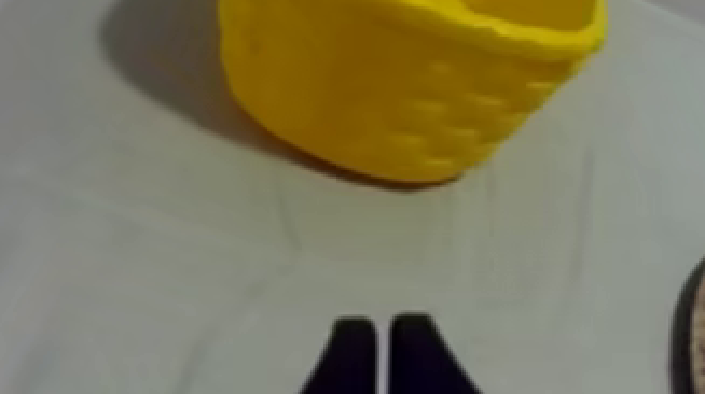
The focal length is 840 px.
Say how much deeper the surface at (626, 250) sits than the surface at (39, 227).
Looks like 10.6 cm.

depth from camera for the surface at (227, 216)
37.6 cm from the camera.

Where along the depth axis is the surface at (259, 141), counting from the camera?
I'd estimate 41.7 cm.

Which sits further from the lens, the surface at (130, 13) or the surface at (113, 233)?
The farther one is the surface at (130, 13).

